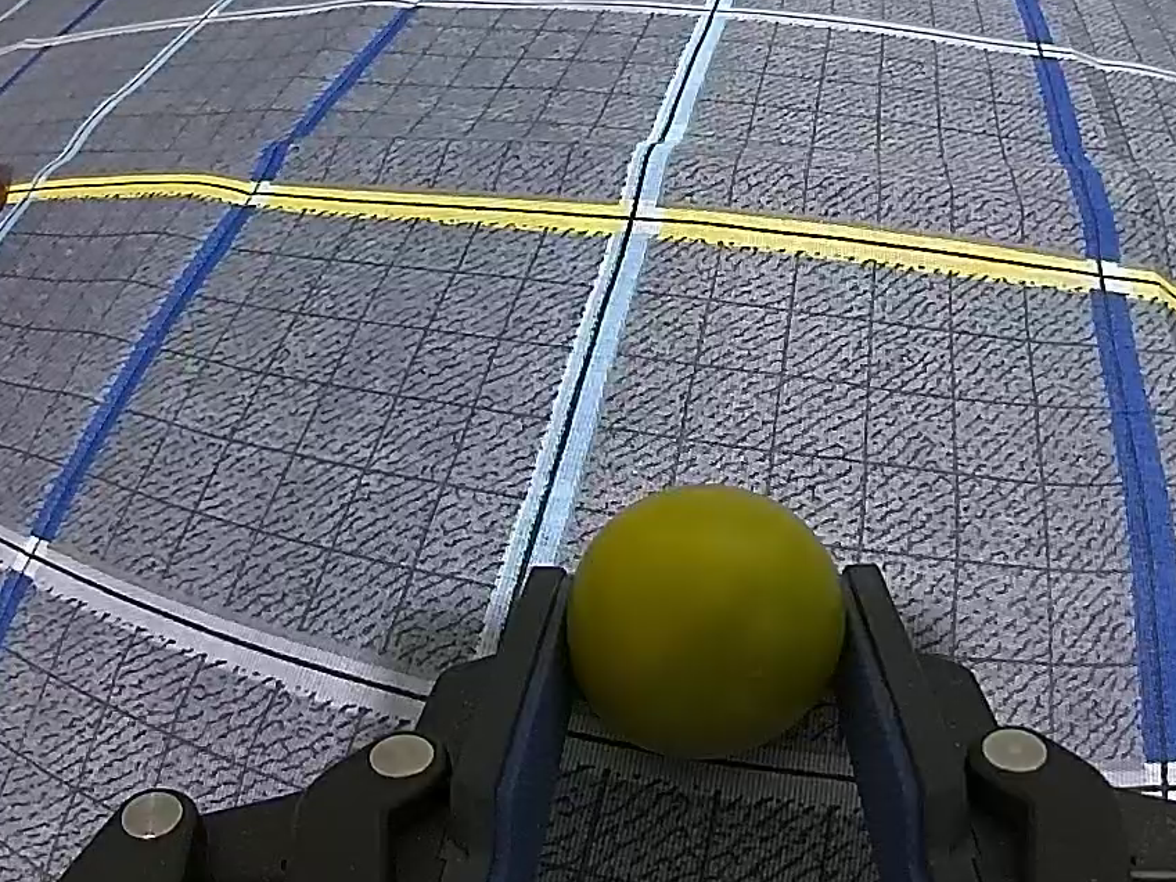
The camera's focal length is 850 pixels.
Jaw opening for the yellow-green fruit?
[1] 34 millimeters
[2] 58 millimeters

1

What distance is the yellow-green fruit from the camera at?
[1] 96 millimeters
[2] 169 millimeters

1

